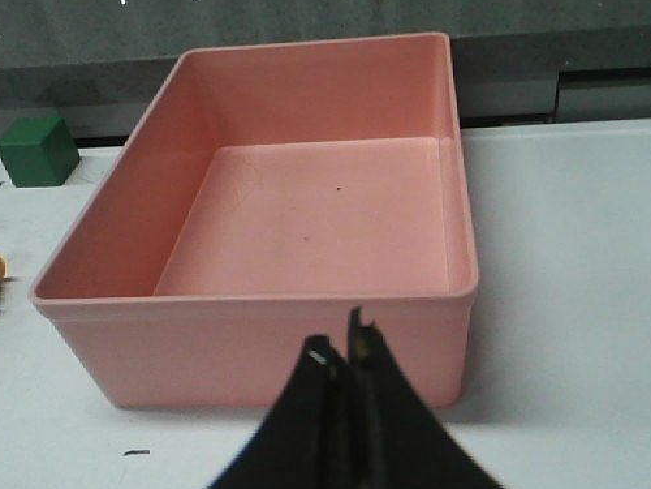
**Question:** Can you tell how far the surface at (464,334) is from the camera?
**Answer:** around 33.6 cm

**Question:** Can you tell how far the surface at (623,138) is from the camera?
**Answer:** around 57.2 cm

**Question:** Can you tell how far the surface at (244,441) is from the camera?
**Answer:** around 38.5 cm

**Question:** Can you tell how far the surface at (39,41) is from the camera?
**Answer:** around 66.3 cm

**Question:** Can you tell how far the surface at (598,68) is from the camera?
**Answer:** around 56.0 cm

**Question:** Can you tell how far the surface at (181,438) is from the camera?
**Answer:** around 39.2 cm

